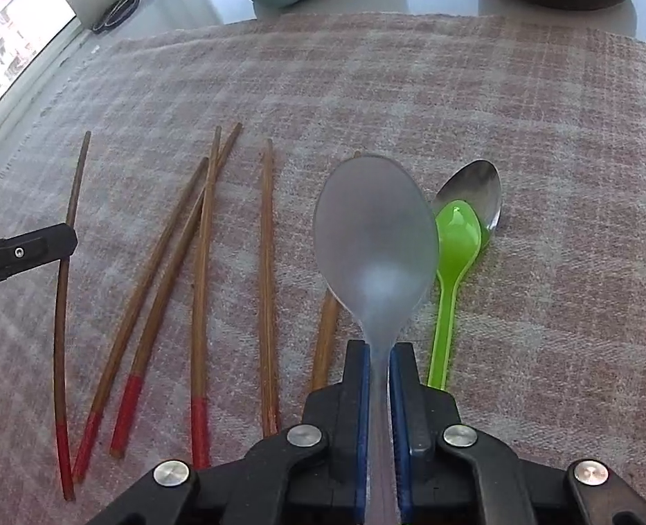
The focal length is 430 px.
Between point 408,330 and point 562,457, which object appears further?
point 408,330

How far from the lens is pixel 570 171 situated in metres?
0.18

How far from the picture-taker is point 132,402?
20.8 centimetres

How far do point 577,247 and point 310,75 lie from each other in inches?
8.35

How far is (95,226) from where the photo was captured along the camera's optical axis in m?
0.29

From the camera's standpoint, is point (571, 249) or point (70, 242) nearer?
point (571, 249)

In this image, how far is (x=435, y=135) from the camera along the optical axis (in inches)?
8.74

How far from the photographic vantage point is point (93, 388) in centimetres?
22.2

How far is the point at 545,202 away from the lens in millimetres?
183

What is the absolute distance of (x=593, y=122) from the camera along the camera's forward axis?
19.2 centimetres

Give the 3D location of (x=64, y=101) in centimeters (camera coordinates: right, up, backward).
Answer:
(-33.0, 19.3, -43.6)

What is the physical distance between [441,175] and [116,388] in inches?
8.44

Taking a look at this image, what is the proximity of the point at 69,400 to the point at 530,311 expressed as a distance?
0.26 metres

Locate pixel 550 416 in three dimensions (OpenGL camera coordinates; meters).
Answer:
(0.088, -0.062, -0.143)

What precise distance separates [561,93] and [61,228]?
0.30 meters

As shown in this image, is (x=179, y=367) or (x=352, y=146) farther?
(x=352, y=146)

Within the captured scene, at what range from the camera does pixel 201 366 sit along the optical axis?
202 mm
